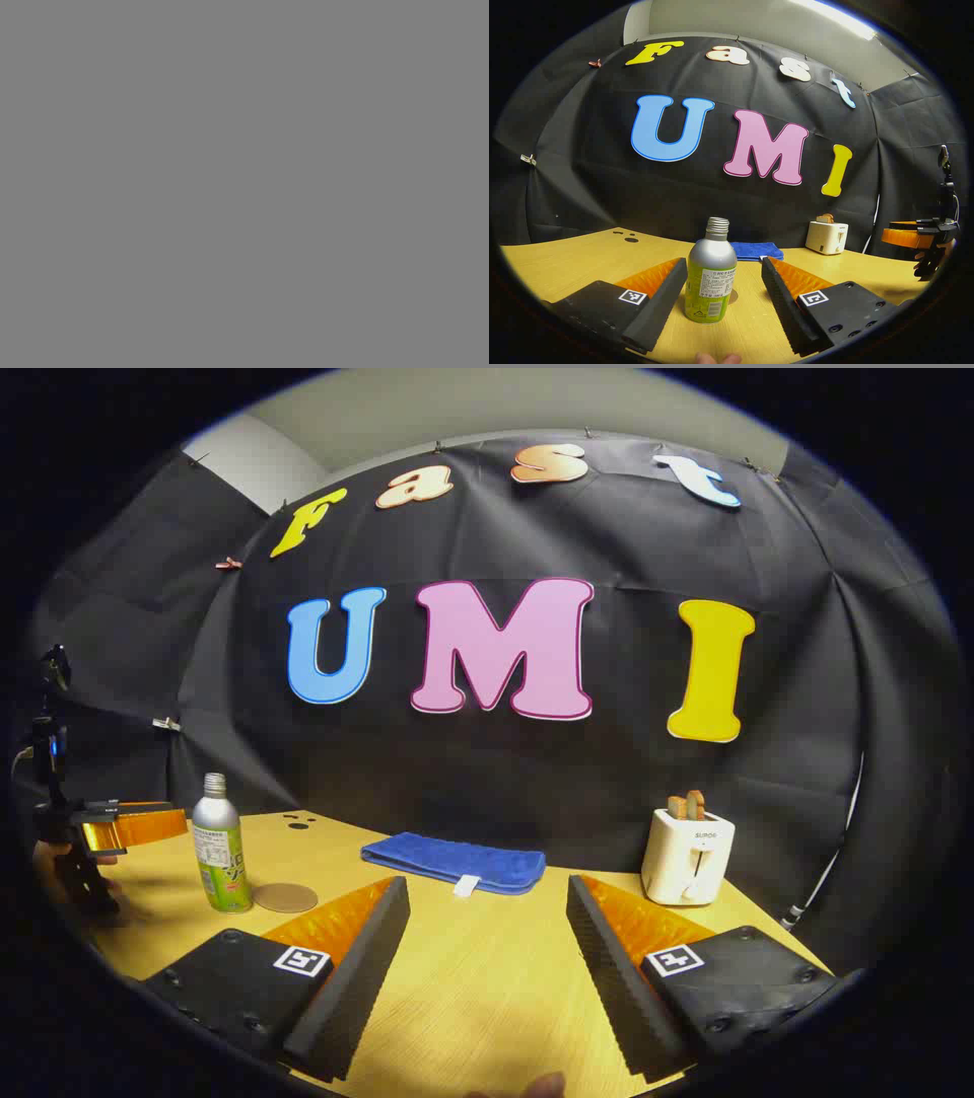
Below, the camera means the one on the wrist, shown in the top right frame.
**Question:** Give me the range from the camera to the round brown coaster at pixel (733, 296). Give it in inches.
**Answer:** Approx. 11.1 inches.

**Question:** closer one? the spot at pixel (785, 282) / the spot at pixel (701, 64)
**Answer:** The spot at pixel (785, 282).

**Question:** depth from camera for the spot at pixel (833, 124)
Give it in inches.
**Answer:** Approx. 30.8 inches.

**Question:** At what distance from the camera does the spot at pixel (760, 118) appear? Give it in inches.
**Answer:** Approx. 28.2 inches.

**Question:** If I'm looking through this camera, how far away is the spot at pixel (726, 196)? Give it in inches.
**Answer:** Approx. 26.4 inches.

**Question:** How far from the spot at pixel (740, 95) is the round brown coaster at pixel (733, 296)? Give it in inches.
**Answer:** Approx. 35.2 inches.

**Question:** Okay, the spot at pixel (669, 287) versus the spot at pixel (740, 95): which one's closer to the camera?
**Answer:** The spot at pixel (669, 287).

